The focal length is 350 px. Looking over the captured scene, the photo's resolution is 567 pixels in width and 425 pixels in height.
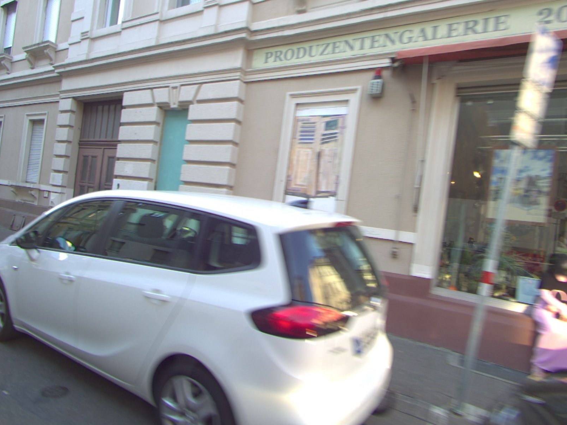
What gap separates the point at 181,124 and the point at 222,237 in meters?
6.28

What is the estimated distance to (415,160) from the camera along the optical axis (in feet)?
17.3

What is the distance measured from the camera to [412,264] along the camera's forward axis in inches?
203

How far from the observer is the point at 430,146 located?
17.0 feet

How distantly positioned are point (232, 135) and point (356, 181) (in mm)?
2564

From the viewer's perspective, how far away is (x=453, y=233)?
5.58m

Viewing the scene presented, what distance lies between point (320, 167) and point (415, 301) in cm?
256

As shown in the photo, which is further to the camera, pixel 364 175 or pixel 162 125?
pixel 162 125

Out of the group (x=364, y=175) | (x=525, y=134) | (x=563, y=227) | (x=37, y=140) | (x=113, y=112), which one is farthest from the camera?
(x=563, y=227)

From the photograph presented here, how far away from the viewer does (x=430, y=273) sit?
5.07m

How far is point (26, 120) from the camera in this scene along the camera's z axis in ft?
36.6

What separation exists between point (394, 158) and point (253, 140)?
8.77 ft

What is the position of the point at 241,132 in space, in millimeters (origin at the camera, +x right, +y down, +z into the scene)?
(-822, -1505, 6875)

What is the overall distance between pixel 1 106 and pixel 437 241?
1441 centimetres

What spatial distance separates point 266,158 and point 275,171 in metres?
0.35

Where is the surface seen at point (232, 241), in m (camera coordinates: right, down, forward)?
(-0.32, 0.17, 2.17)

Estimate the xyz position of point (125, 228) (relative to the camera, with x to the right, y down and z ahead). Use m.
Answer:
(-1.26, 0.12, 2.74)

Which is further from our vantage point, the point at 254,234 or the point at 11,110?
the point at 11,110

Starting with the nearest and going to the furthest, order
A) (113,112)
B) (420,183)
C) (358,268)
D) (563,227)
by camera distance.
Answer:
(358,268) < (420,183) < (113,112) < (563,227)

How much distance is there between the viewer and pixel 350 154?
225 inches

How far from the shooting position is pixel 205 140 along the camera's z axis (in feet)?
23.1

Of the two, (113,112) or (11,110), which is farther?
(11,110)

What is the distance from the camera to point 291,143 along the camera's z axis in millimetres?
6358
